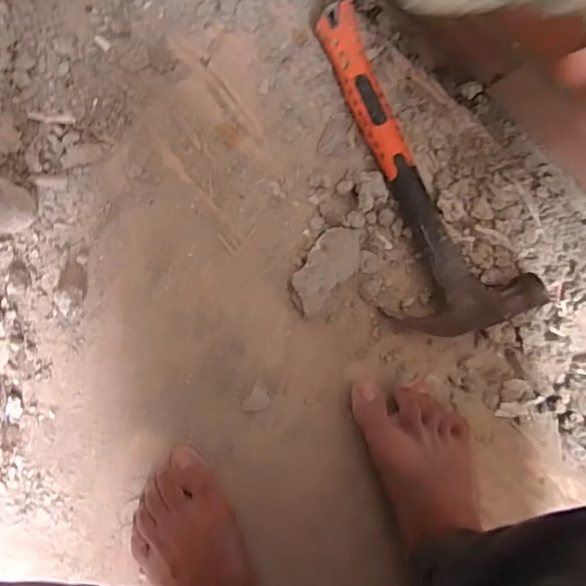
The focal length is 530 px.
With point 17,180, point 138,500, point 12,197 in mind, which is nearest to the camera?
point 12,197

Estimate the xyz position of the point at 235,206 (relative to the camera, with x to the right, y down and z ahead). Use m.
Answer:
(-0.057, -0.083, 0.494)

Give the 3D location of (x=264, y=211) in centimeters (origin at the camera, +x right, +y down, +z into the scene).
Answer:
(-3.0, -7.9, 49.9)

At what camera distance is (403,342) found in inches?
20.69

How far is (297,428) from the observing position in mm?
522

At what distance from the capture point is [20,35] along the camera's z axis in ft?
1.447

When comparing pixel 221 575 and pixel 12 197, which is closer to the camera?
pixel 12 197

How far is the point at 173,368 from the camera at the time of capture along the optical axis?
1.630 feet

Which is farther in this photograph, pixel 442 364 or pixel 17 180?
pixel 442 364

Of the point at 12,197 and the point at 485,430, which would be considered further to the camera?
the point at 485,430

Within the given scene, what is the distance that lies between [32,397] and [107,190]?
0.209 meters

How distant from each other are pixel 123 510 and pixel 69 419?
3.81 inches

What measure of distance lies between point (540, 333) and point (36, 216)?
474 mm

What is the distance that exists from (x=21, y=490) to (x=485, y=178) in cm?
51.8

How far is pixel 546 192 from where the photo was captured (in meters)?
0.537

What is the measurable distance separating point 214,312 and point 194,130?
0.570 ft

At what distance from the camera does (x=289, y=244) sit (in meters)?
0.504

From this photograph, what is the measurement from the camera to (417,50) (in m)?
0.520

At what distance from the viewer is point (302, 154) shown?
498 mm

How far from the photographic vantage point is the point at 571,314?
21.42 inches

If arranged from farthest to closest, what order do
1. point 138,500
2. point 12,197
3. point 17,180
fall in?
point 138,500 → point 17,180 → point 12,197

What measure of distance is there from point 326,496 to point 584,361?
0.259 meters

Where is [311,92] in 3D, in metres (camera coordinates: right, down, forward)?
(0.016, -0.192, 0.496)
